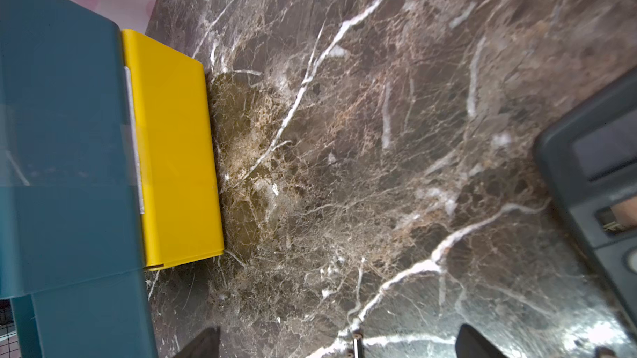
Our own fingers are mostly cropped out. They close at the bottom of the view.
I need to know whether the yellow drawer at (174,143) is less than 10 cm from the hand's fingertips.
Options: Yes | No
No

